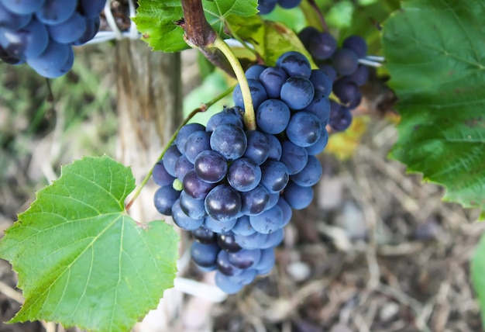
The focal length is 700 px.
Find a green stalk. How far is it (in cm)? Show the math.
Pixel: (173, 140)
Endpoints: (125, 209), (233, 86)
Span in the image = √((233 − 125)² + (209 − 86)²) = 164 px
Actual span ≈ 7.7 cm
Depth = focal length × actual span / span in the image = 700 × 7.7 / 164 = 32.9 cm
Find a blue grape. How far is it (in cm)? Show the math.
Pixel: (53, 60)
Endpoints: (33, 69), (72, 51)
Span in the image = √((72 − 33)² + (69 − 51)²) = 43 px
Actual span ≈ 1.7 cm
Depth = focal length × actual span / span in the image = 700 × 1.7 / 43 = 27.7 cm
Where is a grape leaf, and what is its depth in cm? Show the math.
Pixel: (267, 37)
Endpoints: (228, 19), (317, 67)
Span in the image = √((317 − 228)² + (67 − 19)²) = 101 px
Actual span ≈ 5.2 cm
Depth = focal length × actual span / span in the image = 700 × 5.2 / 101 = 36.0 cm
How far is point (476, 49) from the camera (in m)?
0.367
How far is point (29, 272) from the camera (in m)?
0.321
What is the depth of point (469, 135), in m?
0.370
